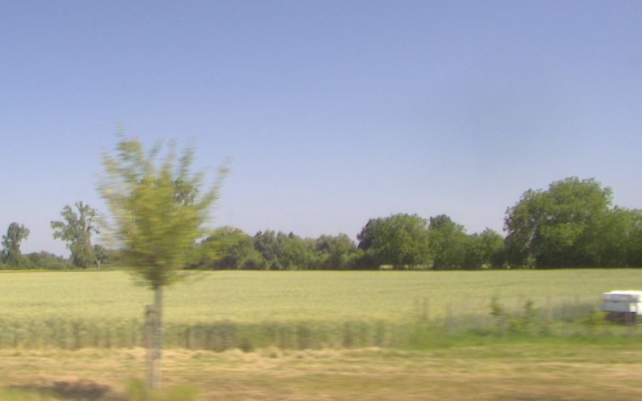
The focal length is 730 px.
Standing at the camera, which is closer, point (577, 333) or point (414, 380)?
point (414, 380)

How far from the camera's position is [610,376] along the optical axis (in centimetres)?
1538

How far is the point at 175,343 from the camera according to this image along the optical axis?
1820 centimetres

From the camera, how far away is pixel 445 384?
13790 millimetres

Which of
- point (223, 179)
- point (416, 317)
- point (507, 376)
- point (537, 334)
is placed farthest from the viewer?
point (537, 334)

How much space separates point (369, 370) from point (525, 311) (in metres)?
12.1

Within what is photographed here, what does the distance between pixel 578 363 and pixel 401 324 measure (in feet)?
13.8

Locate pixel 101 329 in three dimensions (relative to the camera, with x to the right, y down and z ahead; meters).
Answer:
(-5.64, 3.17, 18.22)

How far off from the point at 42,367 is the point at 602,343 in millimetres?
14326

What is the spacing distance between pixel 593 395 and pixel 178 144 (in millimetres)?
7901

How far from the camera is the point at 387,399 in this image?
459 inches

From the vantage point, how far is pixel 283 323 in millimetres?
19241

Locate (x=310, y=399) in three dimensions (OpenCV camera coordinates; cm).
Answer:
(-15, 298, 1146)

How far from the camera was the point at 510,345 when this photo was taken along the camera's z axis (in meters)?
20.3

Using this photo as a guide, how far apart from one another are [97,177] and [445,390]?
694 cm

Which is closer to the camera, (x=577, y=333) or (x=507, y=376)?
(x=507, y=376)

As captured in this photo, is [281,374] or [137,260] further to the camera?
[281,374]

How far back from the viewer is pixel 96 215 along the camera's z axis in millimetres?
10680

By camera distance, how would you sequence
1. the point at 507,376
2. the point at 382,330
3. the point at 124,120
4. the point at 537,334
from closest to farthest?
the point at 124,120 < the point at 507,376 < the point at 382,330 < the point at 537,334

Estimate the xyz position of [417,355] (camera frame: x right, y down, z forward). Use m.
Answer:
(2.23, 3.55, 17.88)

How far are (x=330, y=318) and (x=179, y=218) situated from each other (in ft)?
35.7

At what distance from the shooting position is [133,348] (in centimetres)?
1815

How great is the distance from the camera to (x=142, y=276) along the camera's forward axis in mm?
10080
